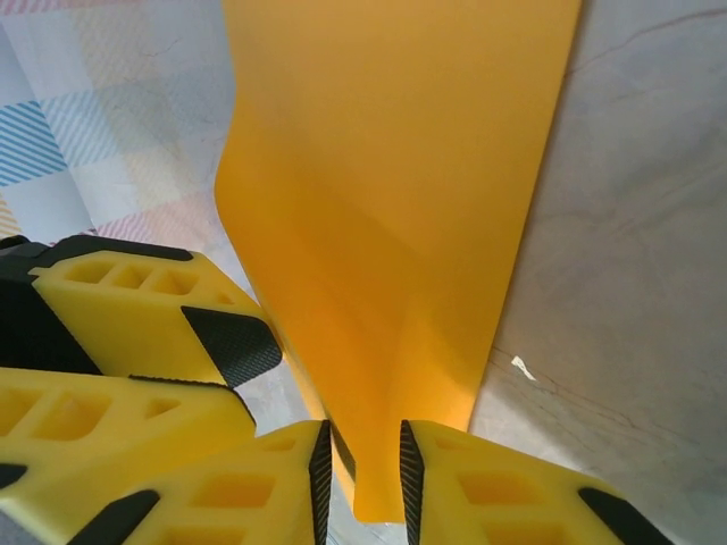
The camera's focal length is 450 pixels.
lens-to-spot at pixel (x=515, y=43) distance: 6.2 cm
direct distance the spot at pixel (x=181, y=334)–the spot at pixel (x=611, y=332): 9.7 cm
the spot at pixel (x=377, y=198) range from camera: 10.0 cm
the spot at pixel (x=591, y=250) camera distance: 6.6 cm
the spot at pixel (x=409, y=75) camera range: 7.8 cm
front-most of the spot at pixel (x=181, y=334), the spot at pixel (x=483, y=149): The spot at pixel (x=483, y=149)
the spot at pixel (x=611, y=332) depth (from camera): 6.9 cm
